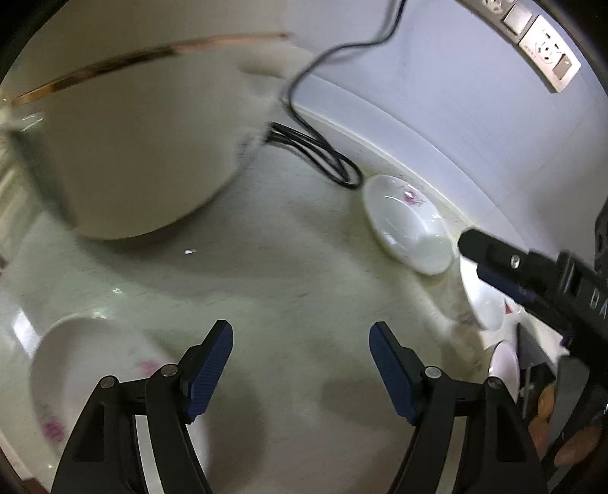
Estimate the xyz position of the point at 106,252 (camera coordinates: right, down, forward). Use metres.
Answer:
(-0.167, -0.006, 0.147)

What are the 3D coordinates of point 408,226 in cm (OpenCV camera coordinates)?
(13.6, -4.2, 27.6)

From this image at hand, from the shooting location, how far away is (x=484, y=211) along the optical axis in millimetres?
363

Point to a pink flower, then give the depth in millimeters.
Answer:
(413, 197), 290 millimeters

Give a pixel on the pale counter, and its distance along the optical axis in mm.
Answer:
(285, 274), 196 mm

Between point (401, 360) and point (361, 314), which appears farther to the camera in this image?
point (361, 314)

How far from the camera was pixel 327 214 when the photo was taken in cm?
24.2

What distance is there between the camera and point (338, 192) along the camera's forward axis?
0.264 m

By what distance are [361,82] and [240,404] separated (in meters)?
0.432

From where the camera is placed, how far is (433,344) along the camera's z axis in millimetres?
215

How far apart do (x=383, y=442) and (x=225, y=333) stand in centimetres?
17.8

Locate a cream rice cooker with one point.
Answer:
[125,144]

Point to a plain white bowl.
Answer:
(486, 304)

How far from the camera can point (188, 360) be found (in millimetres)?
77

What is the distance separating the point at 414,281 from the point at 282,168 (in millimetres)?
197

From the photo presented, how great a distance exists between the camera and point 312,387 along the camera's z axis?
162 mm

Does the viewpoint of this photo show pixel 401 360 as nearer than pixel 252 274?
Yes

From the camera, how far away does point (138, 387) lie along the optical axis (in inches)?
2.41

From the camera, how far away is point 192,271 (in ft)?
0.559

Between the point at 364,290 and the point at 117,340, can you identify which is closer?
the point at 117,340

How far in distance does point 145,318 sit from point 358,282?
18.7 centimetres
